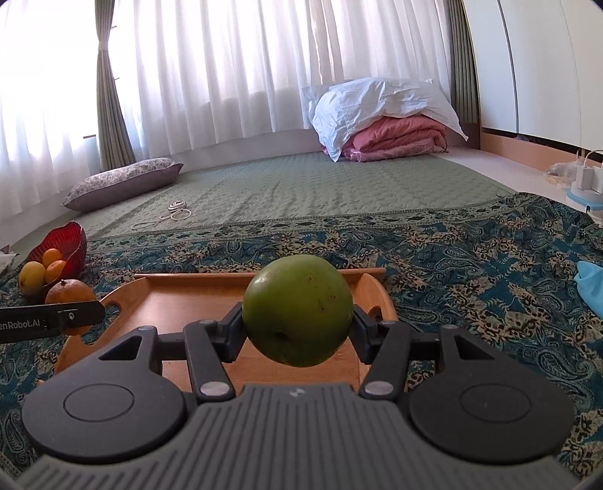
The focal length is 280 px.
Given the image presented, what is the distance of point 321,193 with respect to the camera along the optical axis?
811 mm

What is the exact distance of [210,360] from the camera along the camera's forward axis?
2.75 inches

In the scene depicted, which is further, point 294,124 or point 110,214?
point 294,124

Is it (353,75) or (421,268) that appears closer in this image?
(421,268)

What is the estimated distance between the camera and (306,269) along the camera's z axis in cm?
11.6

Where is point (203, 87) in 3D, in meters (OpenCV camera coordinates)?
(-0.568, -0.918, 1.434)

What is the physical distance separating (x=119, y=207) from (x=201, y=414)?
1305mm

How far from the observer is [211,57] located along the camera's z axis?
1.351m

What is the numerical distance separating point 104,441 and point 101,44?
6.802 feet

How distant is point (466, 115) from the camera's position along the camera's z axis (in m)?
1.297

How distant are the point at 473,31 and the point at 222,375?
1774mm

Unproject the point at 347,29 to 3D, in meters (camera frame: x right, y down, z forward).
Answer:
(0.279, -1.217, 1.269)

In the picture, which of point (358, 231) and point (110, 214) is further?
point (110, 214)

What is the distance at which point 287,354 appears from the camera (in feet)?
0.364

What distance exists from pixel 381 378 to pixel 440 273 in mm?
341

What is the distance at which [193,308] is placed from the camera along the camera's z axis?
338 mm

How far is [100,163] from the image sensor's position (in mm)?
1395

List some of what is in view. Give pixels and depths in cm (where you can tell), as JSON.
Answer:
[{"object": "orange", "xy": [72, 298]}, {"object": "green round fruit", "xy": [298, 309], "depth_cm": 10.7}, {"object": "tray", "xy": [181, 302], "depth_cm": 35.2}]
